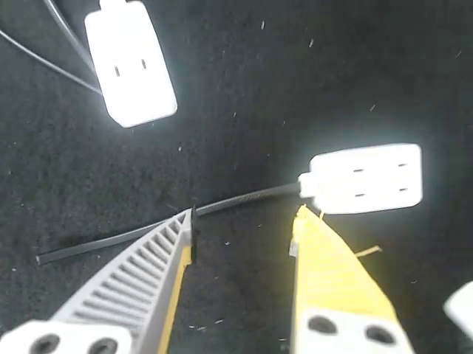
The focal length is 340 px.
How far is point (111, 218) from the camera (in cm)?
16.9
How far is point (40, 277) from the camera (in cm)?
16.6
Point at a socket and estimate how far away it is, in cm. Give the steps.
Pixel: (368, 178)
Opposite edges: (299, 187), (422, 173)
Span in pixels = √((422 - 299)² + (187 - 173)²) = 124 px
Actual span ≈ 5.9 cm
Distance from the camera = focal length · actual span / span in pixels = 340 · 5.9 / 124 = 16.2 cm
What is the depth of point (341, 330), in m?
0.076
